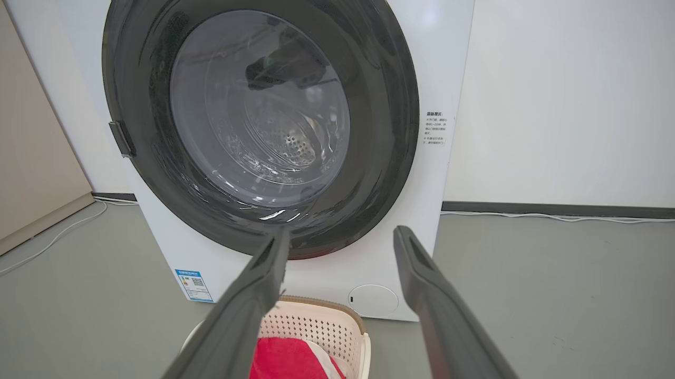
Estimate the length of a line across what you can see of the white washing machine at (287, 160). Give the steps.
Real size ≈ 56.4 cm
Edge pixels: (124, 160), (448, 160)
Apparent size = 448 - 124 = 324 px
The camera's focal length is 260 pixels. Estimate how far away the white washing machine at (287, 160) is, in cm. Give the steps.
Distance from the camera = focal length × real size / apparent size = 260 × 56.4 / 324 = 45.3 cm
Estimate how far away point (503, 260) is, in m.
0.743
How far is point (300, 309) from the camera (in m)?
0.521
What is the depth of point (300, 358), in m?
0.489
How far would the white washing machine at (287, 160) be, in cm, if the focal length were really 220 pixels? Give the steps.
Distance from the camera = focal length × real size / apparent size = 220 × 56.4 / 324 = 38.3 cm
